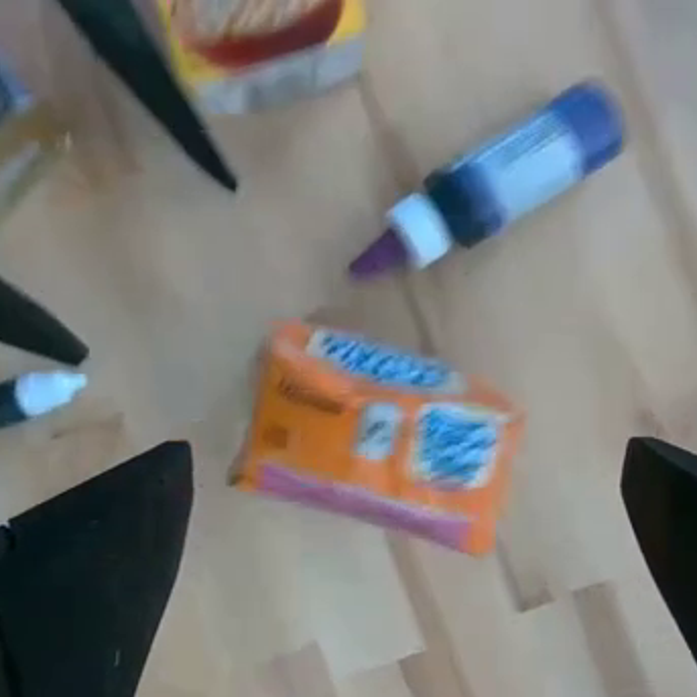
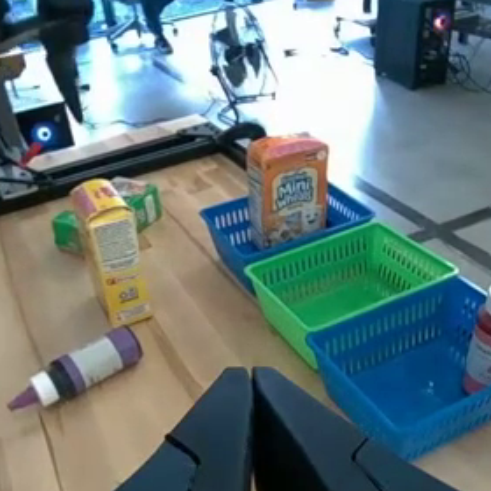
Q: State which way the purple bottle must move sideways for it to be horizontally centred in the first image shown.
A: left
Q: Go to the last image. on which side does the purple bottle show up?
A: left
